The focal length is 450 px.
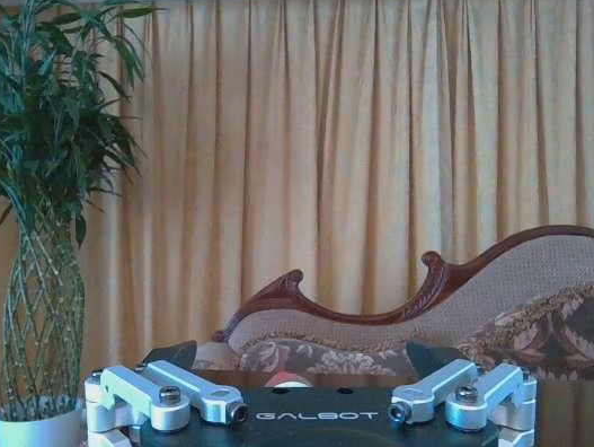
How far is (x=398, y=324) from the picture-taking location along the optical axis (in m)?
1.767

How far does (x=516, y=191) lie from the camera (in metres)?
2.373

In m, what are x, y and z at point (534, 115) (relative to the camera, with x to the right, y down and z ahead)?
(1.243, -0.561, 2.387)

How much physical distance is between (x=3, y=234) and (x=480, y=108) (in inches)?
106.31

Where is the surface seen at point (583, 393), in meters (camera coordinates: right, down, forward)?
(0.367, 0.218, 0.568)

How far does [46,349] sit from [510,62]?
2.642m

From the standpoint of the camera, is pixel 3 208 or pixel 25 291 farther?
pixel 3 208

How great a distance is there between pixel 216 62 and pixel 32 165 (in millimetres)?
1185

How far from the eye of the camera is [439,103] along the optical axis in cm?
236.5

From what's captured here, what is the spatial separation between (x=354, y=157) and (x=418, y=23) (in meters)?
0.779

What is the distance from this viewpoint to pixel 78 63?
187.8 cm

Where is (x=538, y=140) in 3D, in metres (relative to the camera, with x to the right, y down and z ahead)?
(1.261, -0.431, 2.381)

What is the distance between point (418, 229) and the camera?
233.9cm

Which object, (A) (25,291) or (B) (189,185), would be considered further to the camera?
(B) (189,185)

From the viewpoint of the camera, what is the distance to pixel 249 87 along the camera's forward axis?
244.4 cm

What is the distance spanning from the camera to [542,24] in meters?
2.412

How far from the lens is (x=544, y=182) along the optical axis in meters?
2.369

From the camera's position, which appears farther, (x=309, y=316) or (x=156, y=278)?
(x=156, y=278)

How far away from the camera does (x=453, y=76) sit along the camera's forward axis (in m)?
2.422

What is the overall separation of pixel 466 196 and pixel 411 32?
3.001ft

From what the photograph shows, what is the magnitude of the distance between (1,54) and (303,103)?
54.24 inches
